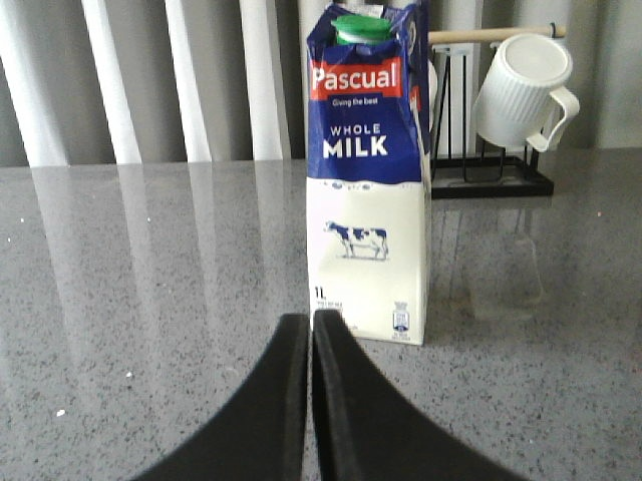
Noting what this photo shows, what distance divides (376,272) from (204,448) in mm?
241

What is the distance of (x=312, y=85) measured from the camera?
10.51 inches

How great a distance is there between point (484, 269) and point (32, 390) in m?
0.334

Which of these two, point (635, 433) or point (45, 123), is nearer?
point (635, 433)

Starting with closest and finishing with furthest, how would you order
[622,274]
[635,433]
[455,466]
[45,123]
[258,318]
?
1. [455,466]
2. [635,433]
3. [258,318]
4. [622,274]
5. [45,123]

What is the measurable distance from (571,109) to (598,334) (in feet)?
0.858

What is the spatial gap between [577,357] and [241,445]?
0.954ft

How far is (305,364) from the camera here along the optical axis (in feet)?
0.308

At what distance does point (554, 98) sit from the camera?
19.85 inches

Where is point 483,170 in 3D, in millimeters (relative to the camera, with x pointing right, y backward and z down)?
(214, -653, -63)

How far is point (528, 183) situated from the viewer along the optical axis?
587 millimetres

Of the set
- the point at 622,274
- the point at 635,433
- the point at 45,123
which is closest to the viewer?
the point at 635,433

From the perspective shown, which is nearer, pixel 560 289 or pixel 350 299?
pixel 350 299

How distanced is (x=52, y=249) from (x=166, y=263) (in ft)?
0.440

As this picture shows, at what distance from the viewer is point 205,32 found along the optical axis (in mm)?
734

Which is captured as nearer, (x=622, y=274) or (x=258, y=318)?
(x=258, y=318)

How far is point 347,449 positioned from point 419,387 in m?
0.231

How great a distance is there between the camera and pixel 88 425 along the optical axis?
26.6 centimetres

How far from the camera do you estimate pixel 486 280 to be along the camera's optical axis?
0.392 m

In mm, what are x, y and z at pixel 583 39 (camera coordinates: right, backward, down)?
(379, -718, -259)

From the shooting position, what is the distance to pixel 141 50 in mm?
756

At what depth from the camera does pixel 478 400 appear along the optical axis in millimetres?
269

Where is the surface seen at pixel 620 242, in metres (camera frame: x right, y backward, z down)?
(0.270, -0.448, 0.021)
